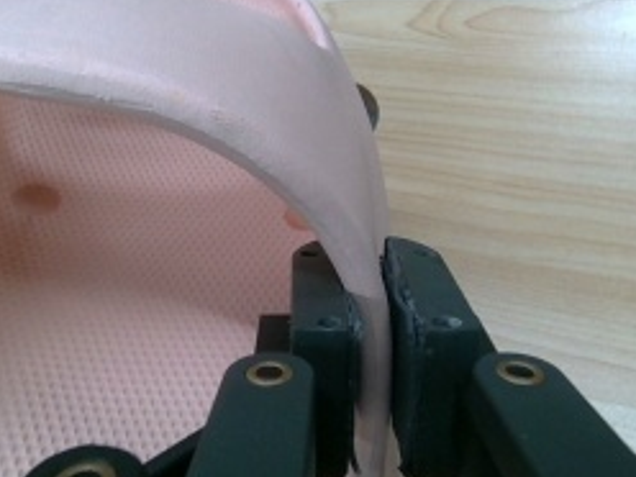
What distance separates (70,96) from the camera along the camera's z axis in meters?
0.08

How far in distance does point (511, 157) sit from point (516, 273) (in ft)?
0.18

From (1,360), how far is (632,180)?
0.23 m

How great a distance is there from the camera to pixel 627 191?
0.726 ft

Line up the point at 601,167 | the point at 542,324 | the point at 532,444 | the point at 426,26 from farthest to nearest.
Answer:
the point at 426,26 → the point at 601,167 → the point at 542,324 → the point at 532,444

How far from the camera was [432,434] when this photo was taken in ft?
0.26

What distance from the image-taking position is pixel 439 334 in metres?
0.07

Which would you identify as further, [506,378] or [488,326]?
[488,326]

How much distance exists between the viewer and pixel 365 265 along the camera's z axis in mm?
87

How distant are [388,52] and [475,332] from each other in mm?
241

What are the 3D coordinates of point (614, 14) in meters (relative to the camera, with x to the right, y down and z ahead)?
(0.138, -0.105, 0.262)

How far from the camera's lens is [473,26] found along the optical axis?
28.2 centimetres

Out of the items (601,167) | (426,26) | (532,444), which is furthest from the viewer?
(426,26)

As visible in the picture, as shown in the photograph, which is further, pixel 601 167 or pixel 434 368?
pixel 601 167

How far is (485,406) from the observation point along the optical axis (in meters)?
0.07

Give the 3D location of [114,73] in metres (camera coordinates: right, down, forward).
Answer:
(-0.027, -0.022, 0.075)

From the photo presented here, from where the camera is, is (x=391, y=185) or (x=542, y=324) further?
(x=391, y=185)

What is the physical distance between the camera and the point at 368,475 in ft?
0.30

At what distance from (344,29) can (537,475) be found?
0.942 ft

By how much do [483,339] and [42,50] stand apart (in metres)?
0.07

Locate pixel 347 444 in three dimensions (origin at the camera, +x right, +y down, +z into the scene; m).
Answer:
(0.004, 0.030, 0.080)

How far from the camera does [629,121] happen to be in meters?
0.23
